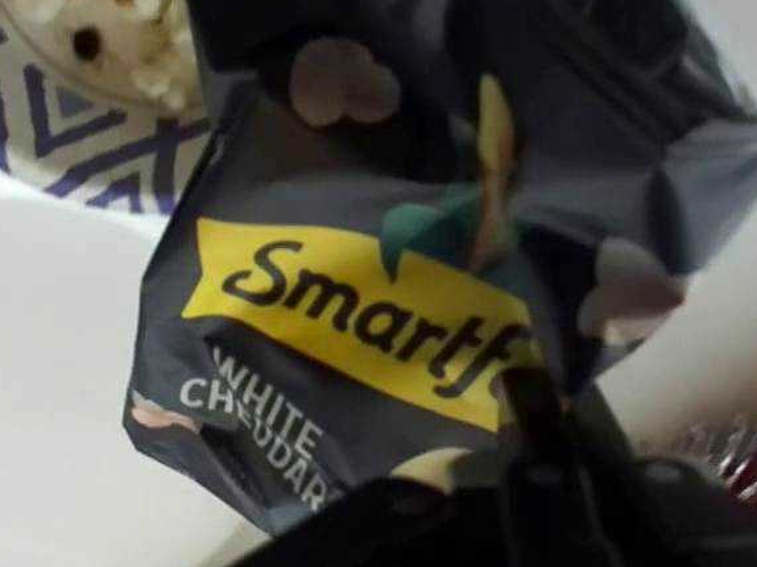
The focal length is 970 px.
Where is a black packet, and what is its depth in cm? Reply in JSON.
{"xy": [443, 226], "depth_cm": 14.8}
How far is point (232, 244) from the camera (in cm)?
15.8
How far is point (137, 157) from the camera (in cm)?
27.5
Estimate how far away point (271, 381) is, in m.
0.167
